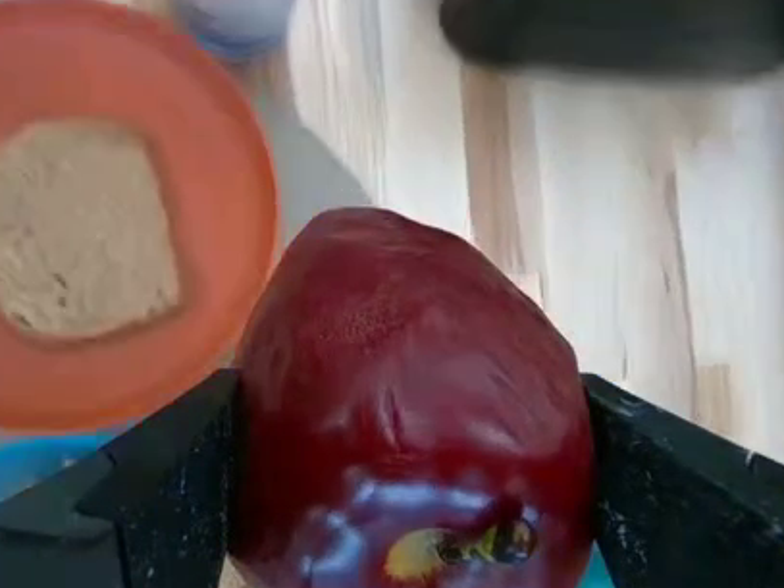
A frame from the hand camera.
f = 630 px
### Distance, please: fingertips to the small red fruit at pixel <399, 423>. [centimetres]
3.2 centimeters

